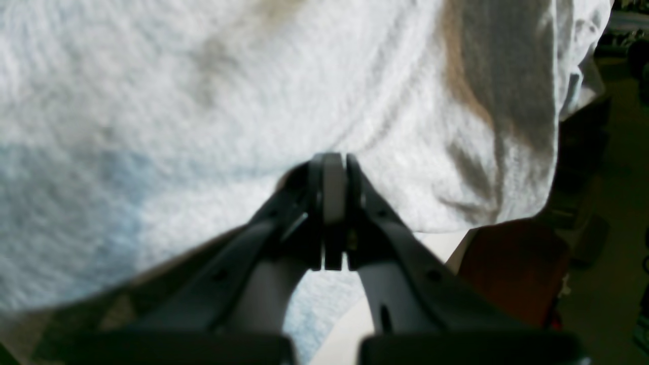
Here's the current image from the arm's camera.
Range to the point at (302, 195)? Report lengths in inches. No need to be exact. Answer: 4 in
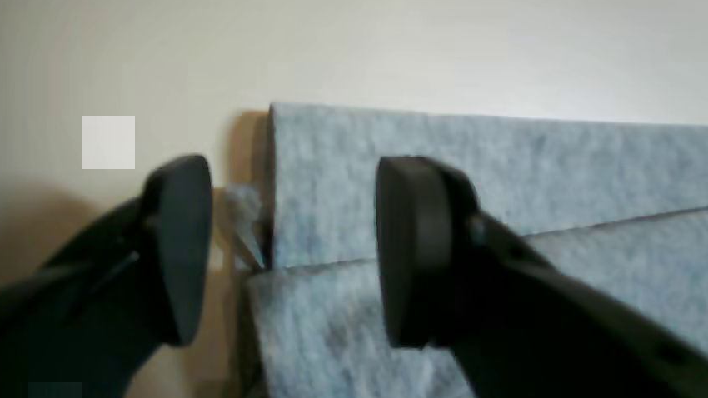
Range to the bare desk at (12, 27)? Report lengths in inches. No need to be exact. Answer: 7 in
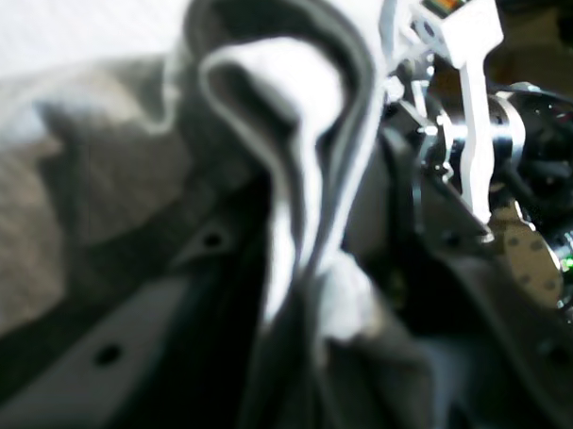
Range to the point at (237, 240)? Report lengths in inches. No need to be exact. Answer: 3 in
